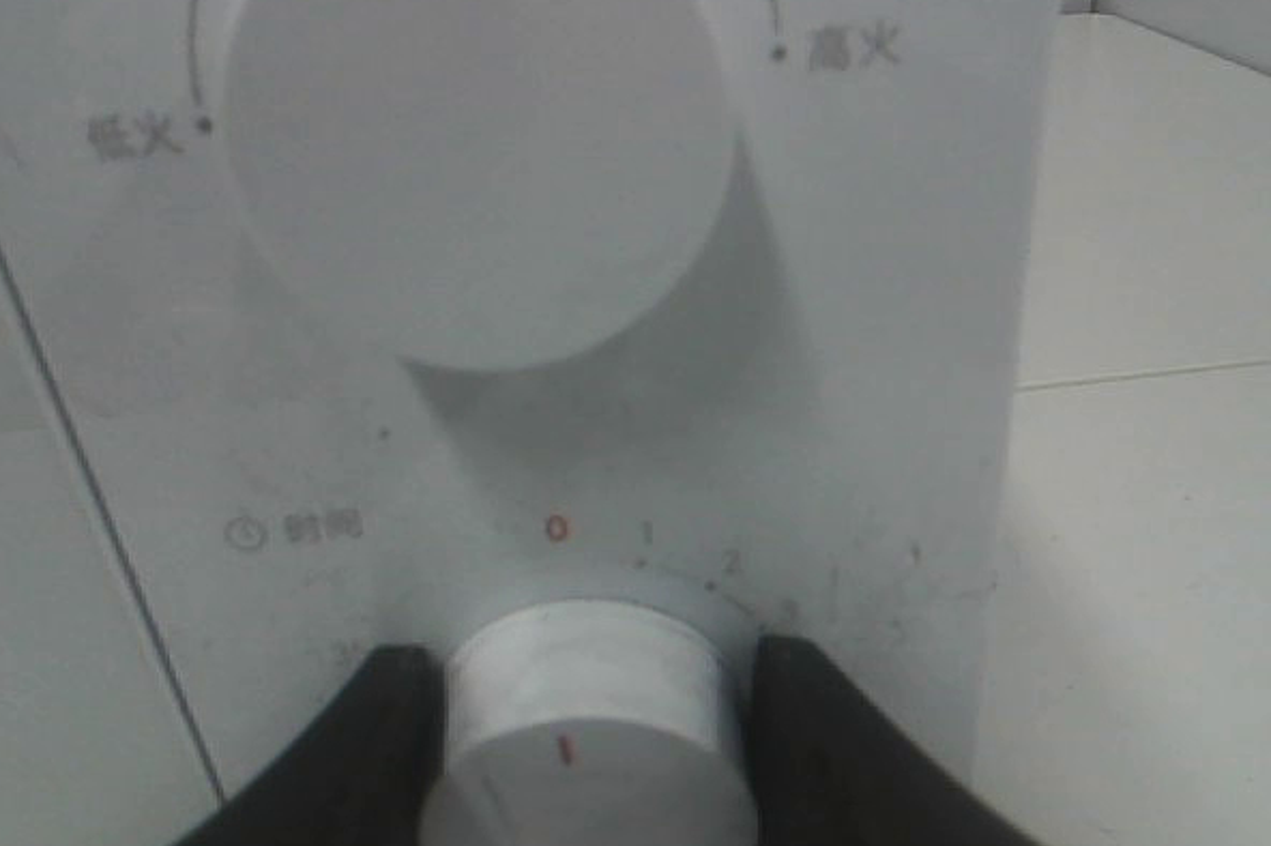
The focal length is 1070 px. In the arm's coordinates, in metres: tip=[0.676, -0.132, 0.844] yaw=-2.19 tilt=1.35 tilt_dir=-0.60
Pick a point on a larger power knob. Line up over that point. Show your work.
Larger power knob: pixel (475, 164)
Going straight down, the gripper lands at: (585, 720)
Gap right in the image ~ -0.003 m
Gap up in the image ~ -0.008 m, after correcting for the viewing angle (in raw pixels, the point is above the landing spot)
Image right, in the arm's axes = (cos(yaw), sin(yaw)) = (cos(-2.19), sin(-2.19)) = (-0.580, -0.814)
Image up, in the arm's axes = (-sin(yaw), cos(yaw)) = (0.814, -0.580)
Move = gap right * image right + gap up * image up = -0.003 * (-0.580, -0.814) + (-0.008) * (0.814, -0.580) = (-0.005, 0.007) m
New position = tip + move = (0.676, -0.132) + (-0.005, 0.007) = (0.671, -0.125) m
Length of the move = sqrt((-0.005)**2 + 0.007**2) = 0.009 m
Lined up already (within 0.02 m)? 0.009 < 0.02, so yes
